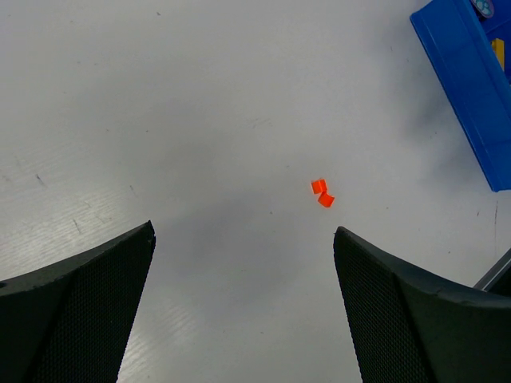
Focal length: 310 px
- Q: lateral offset of the small orange lego located at (320, 187) from the end effector's fingertips.
- 9.0 centimetres to the right.
- Distance of the small orange lego located at (320, 187) from the lens?
- ~41.0 centimetres.
